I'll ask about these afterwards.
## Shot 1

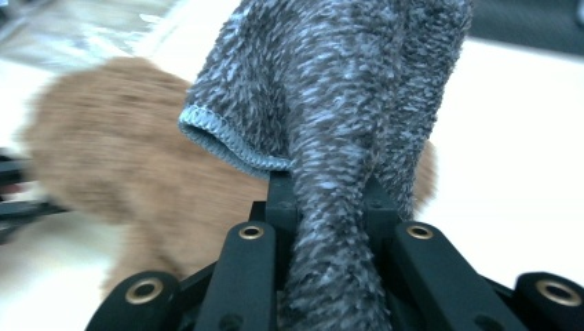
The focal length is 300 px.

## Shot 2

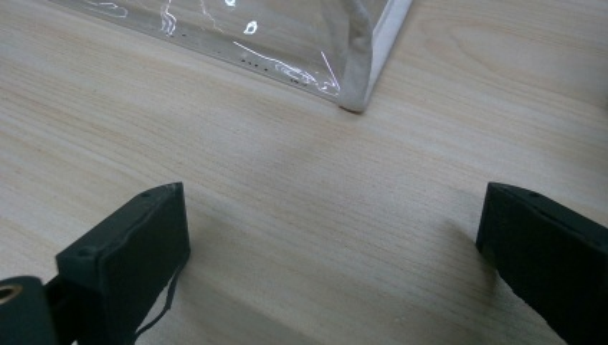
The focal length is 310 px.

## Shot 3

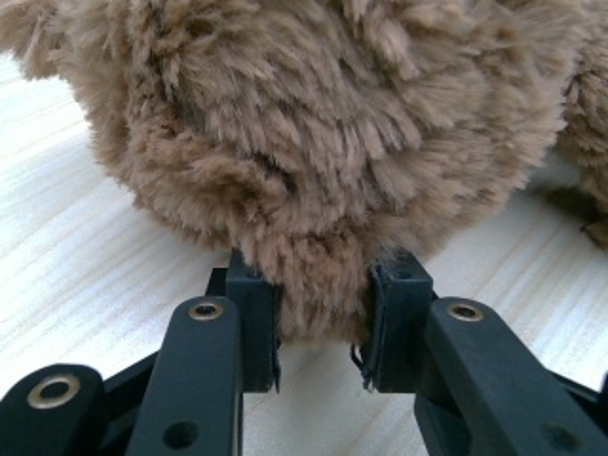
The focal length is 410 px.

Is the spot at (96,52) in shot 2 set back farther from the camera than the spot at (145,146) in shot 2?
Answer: yes
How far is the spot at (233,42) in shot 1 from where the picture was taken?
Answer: In camera coordinates, the spot at (233,42) in shot 1 has a depth of 8.8 cm.
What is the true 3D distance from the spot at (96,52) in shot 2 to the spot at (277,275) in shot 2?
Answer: Straight-line distance, the spot at (96,52) in shot 2 to the spot at (277,275) in shot 2: 12.5 cm.
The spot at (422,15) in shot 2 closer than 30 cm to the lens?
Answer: yes
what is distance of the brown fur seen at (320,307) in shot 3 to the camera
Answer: From where the picture was taken, the brown fur seen at (320,307) in shot 3 is about 8.5 cm away.
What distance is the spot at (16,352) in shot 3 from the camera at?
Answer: The depth of the spot at (16,352) in shot 3 is 12.2 cm.
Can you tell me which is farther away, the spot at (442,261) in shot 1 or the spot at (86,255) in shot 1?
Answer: Of the pair the spot at (442,261) in shot 1 and the spot at (86,255) in shot 1, the one farther out is the spot at (86,255) in shot 1.
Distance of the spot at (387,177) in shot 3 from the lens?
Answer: The depth at the spot at (387,177) in shot 3 is 8.0 cm.
